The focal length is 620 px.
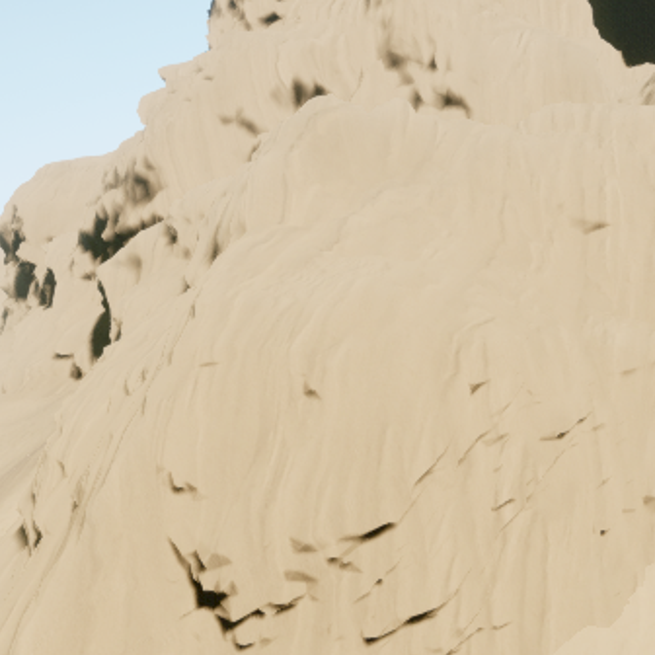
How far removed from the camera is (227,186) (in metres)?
29.0

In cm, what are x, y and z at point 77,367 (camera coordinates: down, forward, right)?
(280, 4459, -1648)

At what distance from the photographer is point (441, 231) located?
897 inches

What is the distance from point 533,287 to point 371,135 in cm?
964

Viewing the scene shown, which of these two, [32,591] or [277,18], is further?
[277,18]

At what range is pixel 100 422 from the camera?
20.5 m

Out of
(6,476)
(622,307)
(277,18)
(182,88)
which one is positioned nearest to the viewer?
(622,307)

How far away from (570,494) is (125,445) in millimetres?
12792

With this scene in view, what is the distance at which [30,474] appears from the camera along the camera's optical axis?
28147 millimetres

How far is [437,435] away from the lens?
48.2 ft

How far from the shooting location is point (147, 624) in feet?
51.3

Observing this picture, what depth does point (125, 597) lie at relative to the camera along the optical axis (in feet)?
51.9

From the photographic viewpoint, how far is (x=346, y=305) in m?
16.5

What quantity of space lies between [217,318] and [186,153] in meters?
26.6

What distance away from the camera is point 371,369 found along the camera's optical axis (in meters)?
15.3

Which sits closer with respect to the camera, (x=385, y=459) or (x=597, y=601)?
(x=385, y=459)

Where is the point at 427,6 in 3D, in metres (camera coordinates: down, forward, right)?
(-19.67, 38.85, 6.38)

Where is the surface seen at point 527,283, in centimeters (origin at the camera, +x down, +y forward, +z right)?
(-161, 2226, 741)

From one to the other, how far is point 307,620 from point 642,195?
2098 centimetres

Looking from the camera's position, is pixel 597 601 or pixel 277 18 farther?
pixel 277 18

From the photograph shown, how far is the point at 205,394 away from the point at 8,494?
52.7 feet

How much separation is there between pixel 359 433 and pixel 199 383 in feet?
14.9

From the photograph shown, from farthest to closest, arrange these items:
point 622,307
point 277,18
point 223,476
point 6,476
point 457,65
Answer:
point 277,18 → point 457,65 → point 6,476 → point 622,307 → point 223,476
